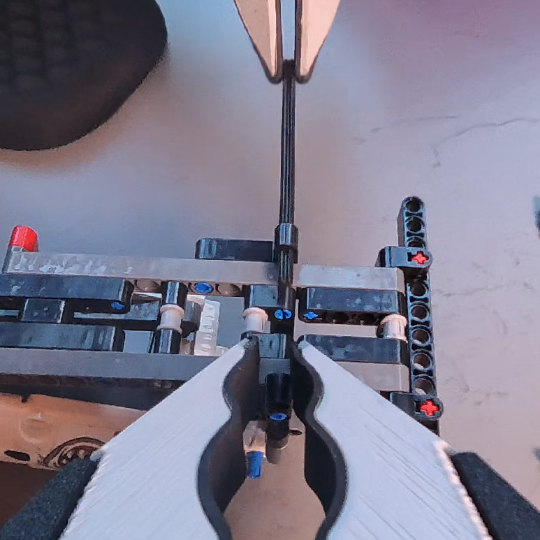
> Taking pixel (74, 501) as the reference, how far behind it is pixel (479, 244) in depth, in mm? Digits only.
176
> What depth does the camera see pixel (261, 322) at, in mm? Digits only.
157
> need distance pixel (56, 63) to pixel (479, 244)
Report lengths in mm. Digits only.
229
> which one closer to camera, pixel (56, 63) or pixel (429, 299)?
pixel (429, 299)
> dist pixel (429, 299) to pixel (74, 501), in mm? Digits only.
117
